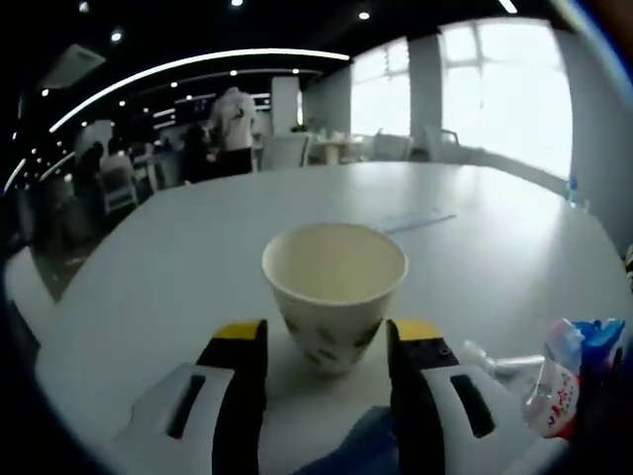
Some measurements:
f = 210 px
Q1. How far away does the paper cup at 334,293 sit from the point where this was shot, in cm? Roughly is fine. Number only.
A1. 13

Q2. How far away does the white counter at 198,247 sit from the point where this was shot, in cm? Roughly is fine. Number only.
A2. 26

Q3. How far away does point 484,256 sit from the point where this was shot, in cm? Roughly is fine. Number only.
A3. 22

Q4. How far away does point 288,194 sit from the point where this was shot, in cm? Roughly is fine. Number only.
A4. 47

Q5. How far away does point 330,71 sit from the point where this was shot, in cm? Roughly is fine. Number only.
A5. 409

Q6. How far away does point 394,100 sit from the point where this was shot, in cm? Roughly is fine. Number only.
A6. 282

